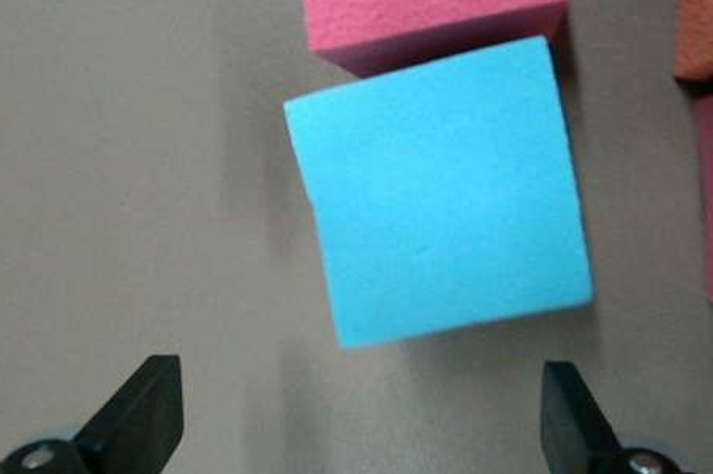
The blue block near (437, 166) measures 6 centimeters across.
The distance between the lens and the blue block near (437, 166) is 14 centimeters.
